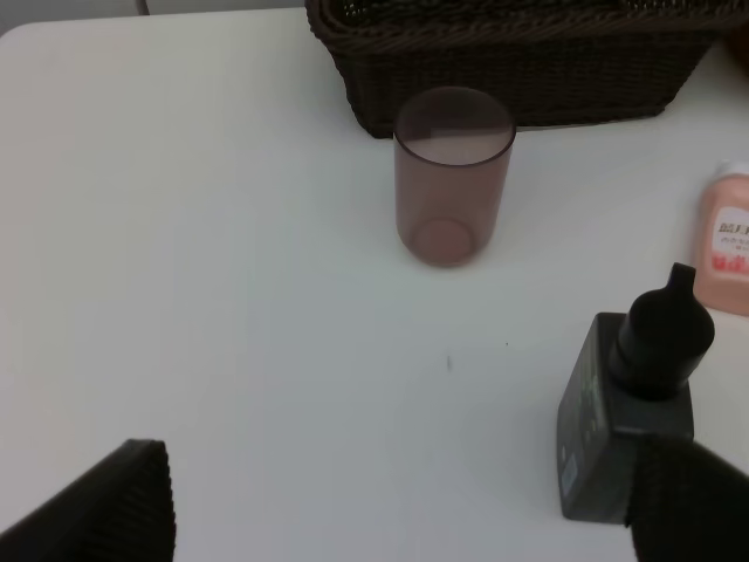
the cup_width: 6.1 centimetres.
the pump bottle near [626, 427] distance from the cup near [453, 175]: 16.1 centimetres.
the pump bottle compared to the cup, nearer: The pump bottle.
the cup end-to-end length: 10.5 centimetres.
